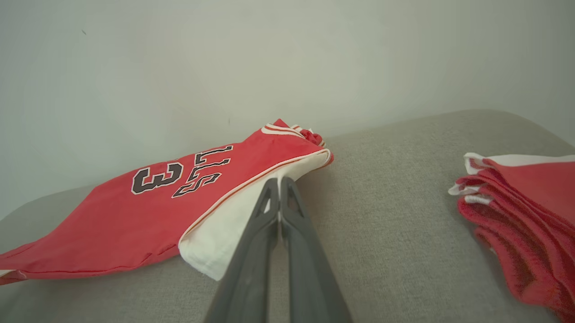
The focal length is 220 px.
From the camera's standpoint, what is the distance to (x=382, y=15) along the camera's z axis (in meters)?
0.36

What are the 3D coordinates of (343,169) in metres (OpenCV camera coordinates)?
(0.072, -0.012, 0.286)

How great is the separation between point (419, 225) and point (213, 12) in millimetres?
437

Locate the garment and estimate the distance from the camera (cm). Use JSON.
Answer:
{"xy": [112, 215], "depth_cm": 29.8}

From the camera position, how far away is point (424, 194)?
0.23m

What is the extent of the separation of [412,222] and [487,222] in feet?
0.18

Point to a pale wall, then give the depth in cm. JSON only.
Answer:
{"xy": [269, 53], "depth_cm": 40.3}

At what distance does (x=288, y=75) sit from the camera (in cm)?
42.6

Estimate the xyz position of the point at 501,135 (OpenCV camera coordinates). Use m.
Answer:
(0.282, -0.057, 0.282)

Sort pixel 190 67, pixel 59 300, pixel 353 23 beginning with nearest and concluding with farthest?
pixel 59 300 < pixel 353 23 < pixel 190 67

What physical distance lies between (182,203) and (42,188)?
70.1 centimetres

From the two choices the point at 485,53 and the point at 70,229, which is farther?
the point at 485,53

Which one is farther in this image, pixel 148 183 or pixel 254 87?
pixel 254 87

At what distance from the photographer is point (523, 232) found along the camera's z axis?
0.15 m

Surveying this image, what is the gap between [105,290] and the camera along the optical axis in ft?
0.75

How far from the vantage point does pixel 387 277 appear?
0.580 ft

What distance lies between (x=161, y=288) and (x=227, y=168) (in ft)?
0.50

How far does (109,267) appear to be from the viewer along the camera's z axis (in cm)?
24.1

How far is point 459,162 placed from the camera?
0.828ft
